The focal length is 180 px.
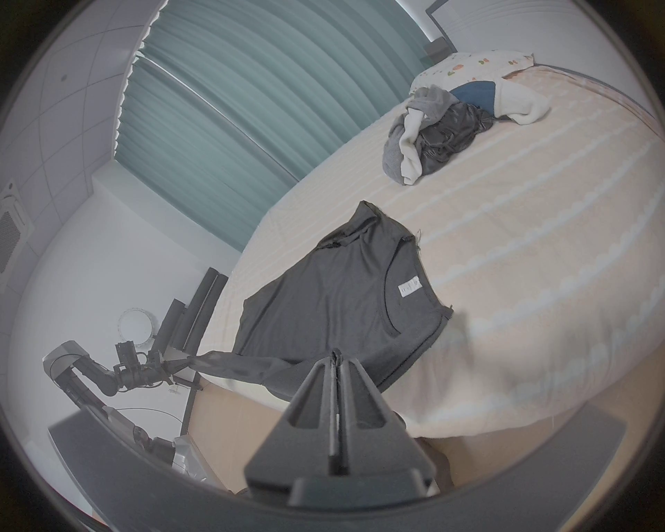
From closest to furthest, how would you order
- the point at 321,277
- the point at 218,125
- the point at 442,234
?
the point at 442,234 → the point at 321,277 → the point at 218,125

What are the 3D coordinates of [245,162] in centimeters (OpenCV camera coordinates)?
(-88.0, -105.7, 157.0)

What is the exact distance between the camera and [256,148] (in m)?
1.460

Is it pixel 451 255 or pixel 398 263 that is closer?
pixel 451 255

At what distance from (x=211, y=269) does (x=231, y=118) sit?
6.330 feet

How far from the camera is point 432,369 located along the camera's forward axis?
0.161m

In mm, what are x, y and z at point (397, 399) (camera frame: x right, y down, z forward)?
(73, 148, 165)

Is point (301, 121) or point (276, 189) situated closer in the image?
point (301, 121)

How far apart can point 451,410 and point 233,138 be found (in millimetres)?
2139

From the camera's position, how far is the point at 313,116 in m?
1.241

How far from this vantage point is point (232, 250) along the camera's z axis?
2.602 metres

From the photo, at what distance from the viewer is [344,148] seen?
41.79 inches

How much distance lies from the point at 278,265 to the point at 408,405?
0.568 meters

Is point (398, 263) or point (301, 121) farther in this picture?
point (301, 121)

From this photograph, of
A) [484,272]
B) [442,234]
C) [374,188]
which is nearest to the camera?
[484,272]

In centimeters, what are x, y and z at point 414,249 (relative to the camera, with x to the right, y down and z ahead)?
(12.7, -2.6, 26.2)

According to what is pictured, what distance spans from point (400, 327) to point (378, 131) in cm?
98.1

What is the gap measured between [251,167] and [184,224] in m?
1.431

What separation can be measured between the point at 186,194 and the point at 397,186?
2.634 m

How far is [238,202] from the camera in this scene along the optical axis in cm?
196.1

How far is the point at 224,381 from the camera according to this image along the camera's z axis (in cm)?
44.5

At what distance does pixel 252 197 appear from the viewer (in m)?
1.907

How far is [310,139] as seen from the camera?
1398 mm
